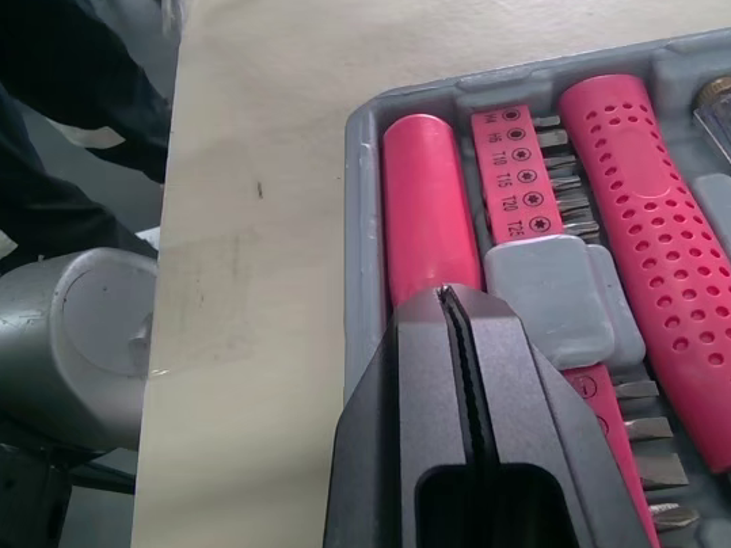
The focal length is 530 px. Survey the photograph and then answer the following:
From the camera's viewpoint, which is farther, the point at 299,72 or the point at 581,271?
the point at 299,72

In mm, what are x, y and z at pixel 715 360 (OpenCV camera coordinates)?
(66, 16, 97)

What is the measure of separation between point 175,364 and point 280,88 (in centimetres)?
10.7

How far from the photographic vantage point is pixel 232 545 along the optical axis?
11.3 centimetres

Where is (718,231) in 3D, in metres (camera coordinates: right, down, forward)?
(0.080, -0.010, 0.116)

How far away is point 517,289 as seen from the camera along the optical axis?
113 mm

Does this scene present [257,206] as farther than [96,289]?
No

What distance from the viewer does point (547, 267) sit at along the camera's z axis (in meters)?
0.11

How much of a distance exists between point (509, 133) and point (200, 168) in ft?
0.33

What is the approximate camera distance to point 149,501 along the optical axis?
0.12 m

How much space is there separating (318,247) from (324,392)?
0.139 ft

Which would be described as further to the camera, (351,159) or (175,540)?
(351,159)

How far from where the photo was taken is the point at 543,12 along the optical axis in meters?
0.19

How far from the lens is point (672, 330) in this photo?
0.10 metres

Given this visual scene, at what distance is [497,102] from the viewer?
0.476 feet

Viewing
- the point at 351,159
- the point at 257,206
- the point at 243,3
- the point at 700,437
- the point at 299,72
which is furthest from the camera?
the point at 243,3

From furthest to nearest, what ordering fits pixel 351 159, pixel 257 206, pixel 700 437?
pixel 257 206, pixel 351 159, pixel 700 437

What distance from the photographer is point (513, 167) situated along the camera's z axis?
5.28 inches

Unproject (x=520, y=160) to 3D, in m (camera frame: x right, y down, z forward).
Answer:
(0.040, -0.029, 0.135)

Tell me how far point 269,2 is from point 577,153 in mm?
162

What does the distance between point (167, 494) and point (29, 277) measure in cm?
18.3

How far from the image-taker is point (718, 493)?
92 mm

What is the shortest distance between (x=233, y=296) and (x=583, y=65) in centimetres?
11.4
